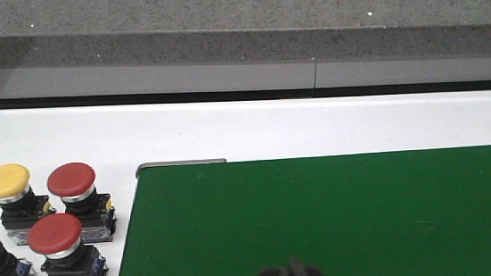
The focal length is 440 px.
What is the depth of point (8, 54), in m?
0.505
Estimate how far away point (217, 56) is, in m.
0.524
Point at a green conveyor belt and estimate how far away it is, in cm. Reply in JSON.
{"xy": [462, 221], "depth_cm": 34.6}
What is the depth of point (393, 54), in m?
0.538
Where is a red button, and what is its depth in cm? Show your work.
Pixel: (72, 179)
Edge pixels: (48, 179), (94, 179)
Apparent size = 94 - 48 = 46 px
Physical size ~ 3.7 cm
Depth = focal length * physical size / apparent size = 440 * 3.7 / 46 = 35.4 cm
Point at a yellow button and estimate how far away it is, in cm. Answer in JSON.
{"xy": [14, 174], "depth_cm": 37.1}
